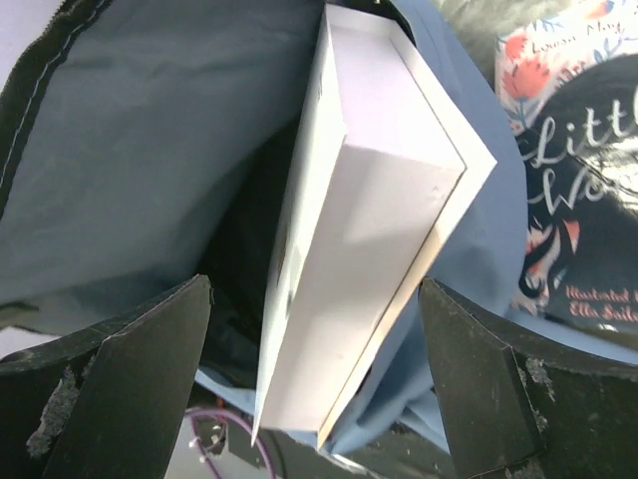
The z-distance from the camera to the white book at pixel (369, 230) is 138 millimetres.
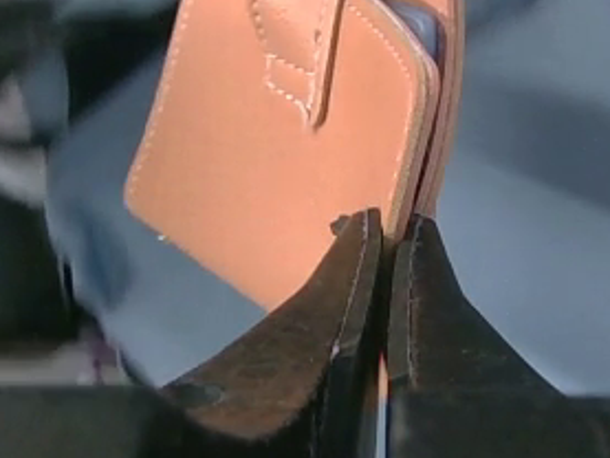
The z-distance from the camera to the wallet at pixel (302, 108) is 164 millimetres.
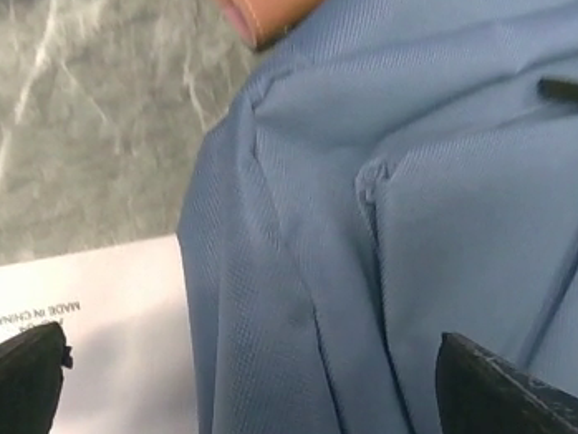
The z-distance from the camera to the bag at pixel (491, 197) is 191 millimetres.
